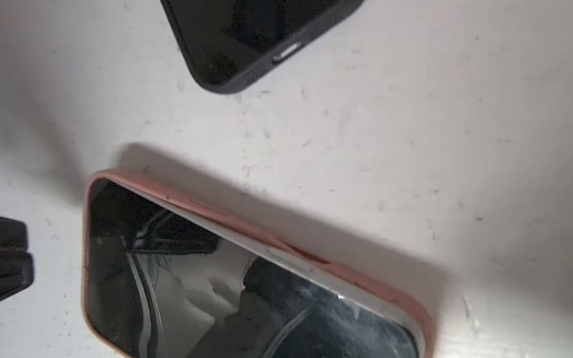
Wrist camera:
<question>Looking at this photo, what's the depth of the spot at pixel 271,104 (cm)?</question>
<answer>15.3 cm</answer>
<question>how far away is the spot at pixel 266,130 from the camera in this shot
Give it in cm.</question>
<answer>15.5 cm</answer>
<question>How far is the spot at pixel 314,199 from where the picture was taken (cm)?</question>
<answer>14.6 cm</answer>
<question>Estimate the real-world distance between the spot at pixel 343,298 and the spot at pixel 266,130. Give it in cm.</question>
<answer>6.3 cm</answer>
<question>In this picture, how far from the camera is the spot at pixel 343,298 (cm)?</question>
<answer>12.9 cm</answer>
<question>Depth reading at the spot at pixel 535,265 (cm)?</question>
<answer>10.7 cm</answer>
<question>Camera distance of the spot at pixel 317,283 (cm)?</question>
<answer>13.3 cm</answer>
